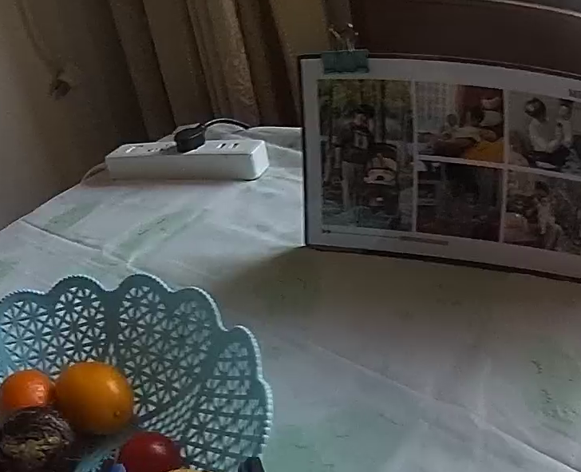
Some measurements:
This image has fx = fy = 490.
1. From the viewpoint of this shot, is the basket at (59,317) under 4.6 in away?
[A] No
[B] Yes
A
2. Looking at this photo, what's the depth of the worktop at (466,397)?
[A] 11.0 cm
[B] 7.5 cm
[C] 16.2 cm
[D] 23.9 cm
D
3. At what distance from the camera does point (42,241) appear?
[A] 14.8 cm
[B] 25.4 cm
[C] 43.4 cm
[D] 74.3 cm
C
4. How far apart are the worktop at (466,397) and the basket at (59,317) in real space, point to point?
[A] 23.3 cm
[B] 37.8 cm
A
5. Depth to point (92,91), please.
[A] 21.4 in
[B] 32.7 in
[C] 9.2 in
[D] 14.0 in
B
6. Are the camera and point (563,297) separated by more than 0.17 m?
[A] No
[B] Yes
B
